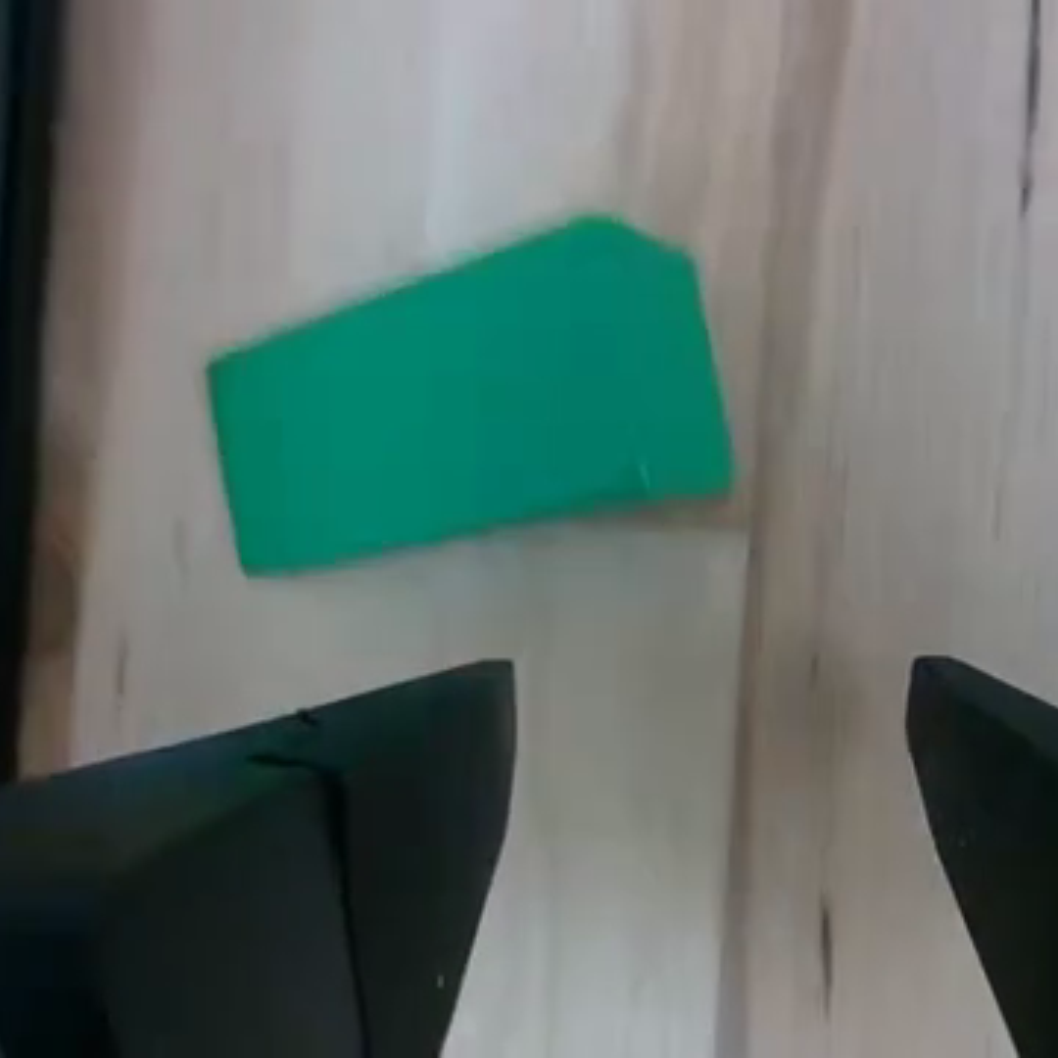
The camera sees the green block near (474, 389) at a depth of 0.109 meters.
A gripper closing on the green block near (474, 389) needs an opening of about 0.030 meters.
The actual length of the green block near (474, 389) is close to 0.062 meters.
